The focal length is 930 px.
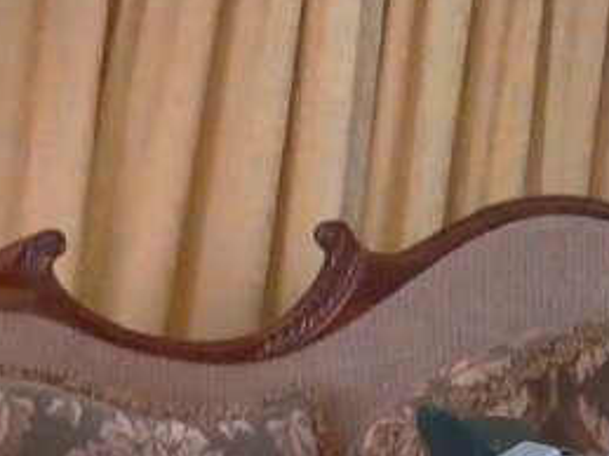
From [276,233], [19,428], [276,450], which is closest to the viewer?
[19,428]

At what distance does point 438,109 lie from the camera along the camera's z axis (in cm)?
248.7

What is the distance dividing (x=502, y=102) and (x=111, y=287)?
1.140 meters

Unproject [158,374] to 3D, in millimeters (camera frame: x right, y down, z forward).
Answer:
(-270, 271, 1698)

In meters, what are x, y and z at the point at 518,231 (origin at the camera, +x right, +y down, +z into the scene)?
(0.421, 0.006, 1.957)

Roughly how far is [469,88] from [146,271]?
0.973 metres

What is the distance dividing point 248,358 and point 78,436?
0.438m

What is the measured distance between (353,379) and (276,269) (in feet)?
1.938

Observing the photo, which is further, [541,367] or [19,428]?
[541,367]

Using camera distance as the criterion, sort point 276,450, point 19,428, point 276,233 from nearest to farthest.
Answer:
point 19,428
point 276,450
point 276,233

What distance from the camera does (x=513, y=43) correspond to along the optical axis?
2555 mm

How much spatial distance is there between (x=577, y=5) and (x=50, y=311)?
5.490ft

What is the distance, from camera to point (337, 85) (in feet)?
7.723

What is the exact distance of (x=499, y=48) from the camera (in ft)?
8.353

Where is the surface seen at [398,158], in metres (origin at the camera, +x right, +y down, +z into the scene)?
(0.235, -0.181, 2.474)

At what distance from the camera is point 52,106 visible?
2.184 meters

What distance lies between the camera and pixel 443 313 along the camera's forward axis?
187.4 cm

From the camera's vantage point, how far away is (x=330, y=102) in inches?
92.66

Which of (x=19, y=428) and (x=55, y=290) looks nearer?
(x=19, y=428)

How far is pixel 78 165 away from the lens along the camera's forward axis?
219.1cm

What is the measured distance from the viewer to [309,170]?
2.358m

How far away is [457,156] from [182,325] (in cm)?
85.0
